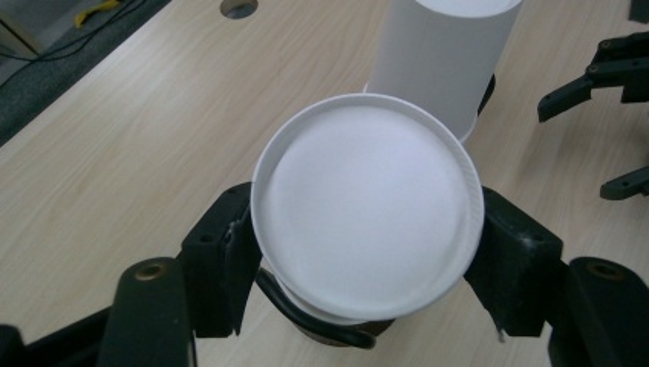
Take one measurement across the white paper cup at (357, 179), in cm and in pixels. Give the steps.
Real span ≈ 5.5 cm
Edge pixels: (330, 98), (403, 314)
Span in pixels = sqrt((403 - 330)^2 + (314 - 98)^2) = 228 px
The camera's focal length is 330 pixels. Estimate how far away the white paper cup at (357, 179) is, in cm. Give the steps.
Distance = focal length * real span / span in pixels = 330 * 5.5 / 228 = 8.0 cm
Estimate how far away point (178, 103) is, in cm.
36.2
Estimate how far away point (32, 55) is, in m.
1.340
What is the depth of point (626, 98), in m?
0.263
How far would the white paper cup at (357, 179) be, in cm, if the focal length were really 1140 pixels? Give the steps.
Distance = focal length * real span / span in pixels = 1140 * 5.5 / 228 = 27.5 cm
